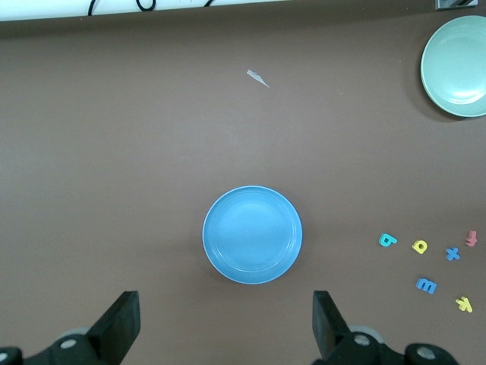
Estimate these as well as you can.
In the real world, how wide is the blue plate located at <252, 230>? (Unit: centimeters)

19.6 centimeters

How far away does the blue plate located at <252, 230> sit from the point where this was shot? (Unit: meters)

0.603 meters

